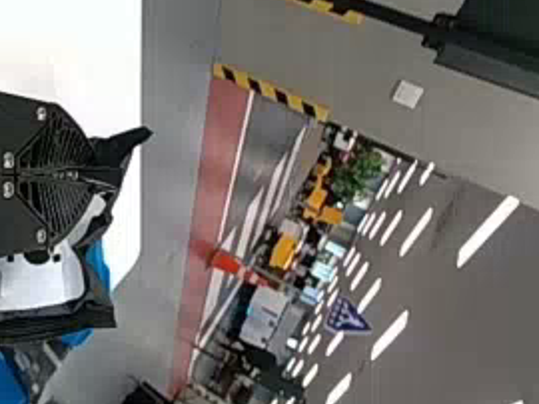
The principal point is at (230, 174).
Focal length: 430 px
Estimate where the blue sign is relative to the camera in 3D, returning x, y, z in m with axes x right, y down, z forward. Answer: (1.249, 1.575, 4.629)
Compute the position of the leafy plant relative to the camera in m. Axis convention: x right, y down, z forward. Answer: (3.173, -0.083, 10.528)
